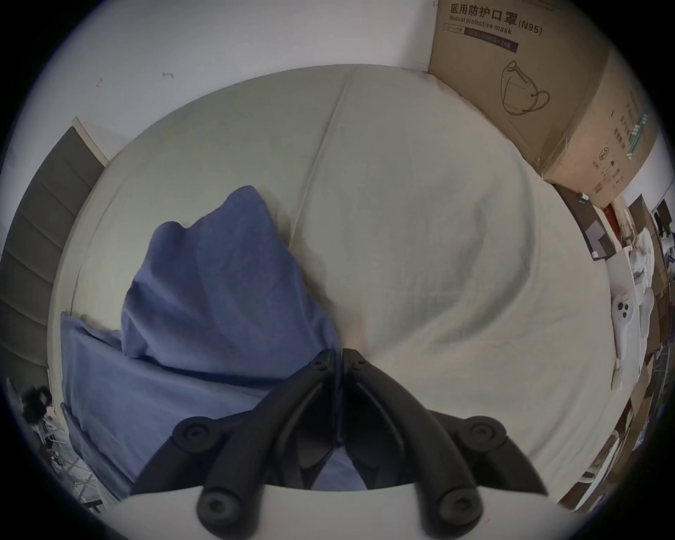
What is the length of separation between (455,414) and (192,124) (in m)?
0.635

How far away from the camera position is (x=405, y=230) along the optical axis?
15.9cm

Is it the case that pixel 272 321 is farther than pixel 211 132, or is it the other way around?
pixel 211 132

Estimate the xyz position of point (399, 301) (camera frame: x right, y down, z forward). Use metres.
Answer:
(0.044, 0.022, 0.137)

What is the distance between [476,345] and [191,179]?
1.187 ft

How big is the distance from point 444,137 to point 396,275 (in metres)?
0.234

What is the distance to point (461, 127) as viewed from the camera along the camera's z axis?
0.237 m

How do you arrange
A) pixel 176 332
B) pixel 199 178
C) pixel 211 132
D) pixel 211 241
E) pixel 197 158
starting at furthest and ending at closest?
pixel 211 132
pixel 197 158
pixel 199 178
pixel 211 241
pixel 176 332

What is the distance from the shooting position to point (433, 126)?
230 mm

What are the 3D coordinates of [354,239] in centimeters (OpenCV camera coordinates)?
(1.3, -2.5, 15.7)

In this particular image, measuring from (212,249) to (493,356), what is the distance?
0.249 metres

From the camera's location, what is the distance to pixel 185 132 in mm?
282

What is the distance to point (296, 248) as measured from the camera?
0.156 metres

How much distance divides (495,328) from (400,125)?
276 mm

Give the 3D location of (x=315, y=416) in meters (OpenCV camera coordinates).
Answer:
(-0.009, 0.059, 0.067)

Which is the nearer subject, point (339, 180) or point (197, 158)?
point (339, 180)

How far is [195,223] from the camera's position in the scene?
0.526ft

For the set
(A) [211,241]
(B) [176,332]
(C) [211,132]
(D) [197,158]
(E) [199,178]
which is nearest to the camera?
(B) [176,332]

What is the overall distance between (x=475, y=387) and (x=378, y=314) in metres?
0.097

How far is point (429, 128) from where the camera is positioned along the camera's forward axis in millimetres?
226

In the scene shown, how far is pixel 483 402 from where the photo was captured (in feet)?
0.339

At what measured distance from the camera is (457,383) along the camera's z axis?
112mm

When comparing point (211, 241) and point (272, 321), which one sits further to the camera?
point (211, 241)
